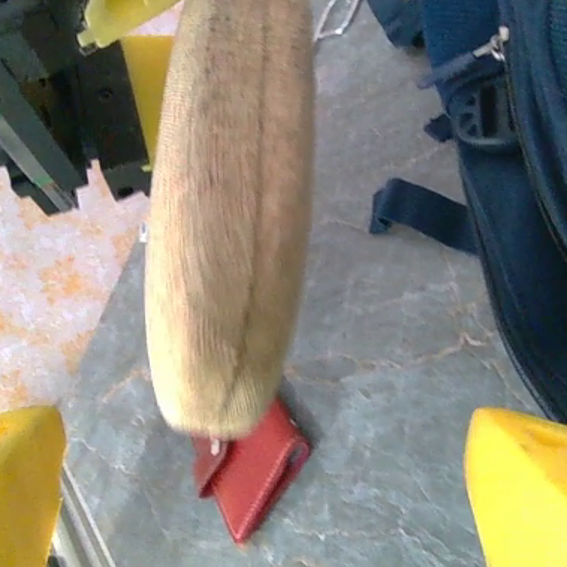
Operator: Suppose a straight sweep across the picture passes the grey slab at (397, 358) and then the zipper at (492, 51). Does it end on the right or left side?
(1) right (2) left
Robot: 1
Operator: Counting pixel columns from the left edge, does the grey slab at (397, 358) sit in a lower-numbered column than the zipper at (492, 51)?
(1) no (2) yes
Robot: 2
Operator: Treated as a south-up map, would the grey slab at (397, 358) lie to the south of the zipper at (492, 51)?
(1) yes (2) no
Robot: 2
